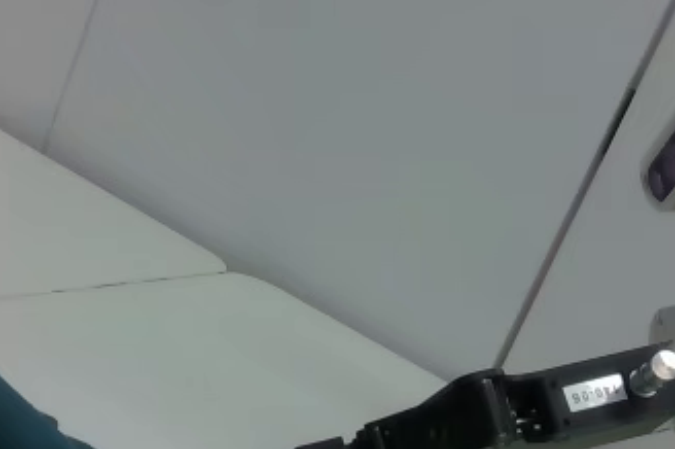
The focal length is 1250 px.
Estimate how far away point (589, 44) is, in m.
0.777
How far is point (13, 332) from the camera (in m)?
0.598
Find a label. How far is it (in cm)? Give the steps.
Location: (604, 392)
Endpoints: (565, 400), (623, 386)
Apparent span = √((623 - 565)² + (400 - 386)²) = 60 px
Real span ≈ 2.2 cm
Depth = focal length × real span / apparent span = 1250 × 2.2 / 60 = 45.8 cm
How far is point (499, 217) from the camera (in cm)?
80.8
